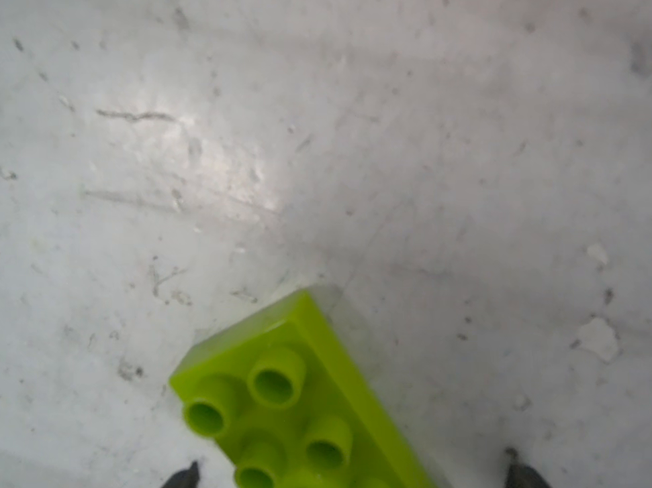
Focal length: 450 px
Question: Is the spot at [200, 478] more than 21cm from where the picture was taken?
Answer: Nope.

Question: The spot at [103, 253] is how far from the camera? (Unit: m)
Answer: About 0.095m.

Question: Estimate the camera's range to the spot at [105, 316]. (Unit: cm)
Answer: It's 10.1cm away.

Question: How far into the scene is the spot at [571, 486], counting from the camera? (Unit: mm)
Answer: That's 90mm.

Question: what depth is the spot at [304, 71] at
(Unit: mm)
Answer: 73mm from the camera.

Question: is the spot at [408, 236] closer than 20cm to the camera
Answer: Yep.

